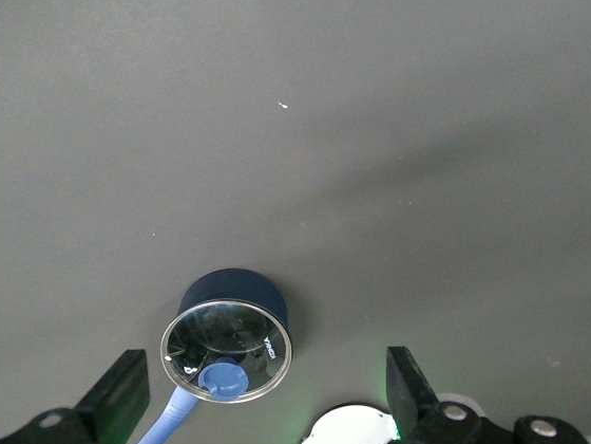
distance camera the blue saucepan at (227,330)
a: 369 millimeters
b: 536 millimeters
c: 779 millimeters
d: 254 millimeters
b: 536 millimeters
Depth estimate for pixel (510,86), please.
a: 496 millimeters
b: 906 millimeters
a: 496 millimeters
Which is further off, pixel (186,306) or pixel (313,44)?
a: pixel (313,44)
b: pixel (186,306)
b: pixel (186,306)
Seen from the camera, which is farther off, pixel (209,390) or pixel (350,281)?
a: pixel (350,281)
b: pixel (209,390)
a: pixel (350,281)
